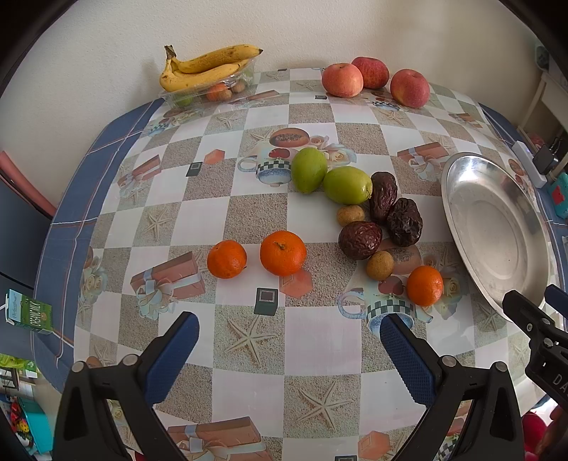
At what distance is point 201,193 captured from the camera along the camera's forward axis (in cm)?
24.9

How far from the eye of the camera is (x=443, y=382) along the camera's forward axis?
0.168 ft

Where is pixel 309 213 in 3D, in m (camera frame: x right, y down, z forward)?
(0.023, -0.037, 0.223)

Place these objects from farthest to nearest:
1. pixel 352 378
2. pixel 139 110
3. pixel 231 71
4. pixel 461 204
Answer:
pixel 139 110, pixel 231 71, pixel 461 204, pixel 352 378

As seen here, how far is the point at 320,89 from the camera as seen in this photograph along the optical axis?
1.079 feet

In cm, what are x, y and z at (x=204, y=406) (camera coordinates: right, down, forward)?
(-7.8, 14.9, 15.6)

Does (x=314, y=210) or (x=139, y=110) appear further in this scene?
(x=139, y=110)

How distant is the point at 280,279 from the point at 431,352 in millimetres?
147

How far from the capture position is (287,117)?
284 millimetres

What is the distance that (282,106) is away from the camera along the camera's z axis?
299mm

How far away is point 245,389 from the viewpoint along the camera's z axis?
0.16 metres

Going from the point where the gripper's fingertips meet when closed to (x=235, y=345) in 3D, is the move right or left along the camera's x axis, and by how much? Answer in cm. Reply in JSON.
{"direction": "left", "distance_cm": 4.6}

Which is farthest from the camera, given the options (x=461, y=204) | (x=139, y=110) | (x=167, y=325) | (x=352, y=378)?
(x=139, y=110)

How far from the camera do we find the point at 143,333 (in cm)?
18.7

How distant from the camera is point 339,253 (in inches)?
8.02

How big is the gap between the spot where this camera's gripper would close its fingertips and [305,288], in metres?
0.06

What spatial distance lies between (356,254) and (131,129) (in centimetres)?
54.4

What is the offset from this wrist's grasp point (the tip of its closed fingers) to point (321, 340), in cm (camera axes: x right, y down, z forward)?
(2.9, 4.3, 4.3)

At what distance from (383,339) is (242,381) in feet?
0.43

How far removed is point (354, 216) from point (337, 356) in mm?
128

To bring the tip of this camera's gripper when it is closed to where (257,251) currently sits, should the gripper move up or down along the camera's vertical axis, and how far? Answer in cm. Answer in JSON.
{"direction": "up", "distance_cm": 3.2}

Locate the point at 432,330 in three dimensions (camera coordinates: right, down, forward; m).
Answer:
(0.138, 0.077, 0.164)

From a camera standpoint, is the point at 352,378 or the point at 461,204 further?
the point at 461,204

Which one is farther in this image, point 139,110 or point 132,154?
point 139,110

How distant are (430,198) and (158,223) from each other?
1.105 ft

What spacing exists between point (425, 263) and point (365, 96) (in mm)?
318

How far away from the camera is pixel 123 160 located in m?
0.31
